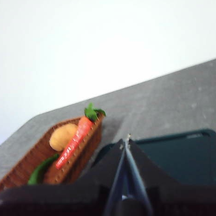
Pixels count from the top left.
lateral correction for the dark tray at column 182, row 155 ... Right
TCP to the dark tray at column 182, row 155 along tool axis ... 0.221 meters
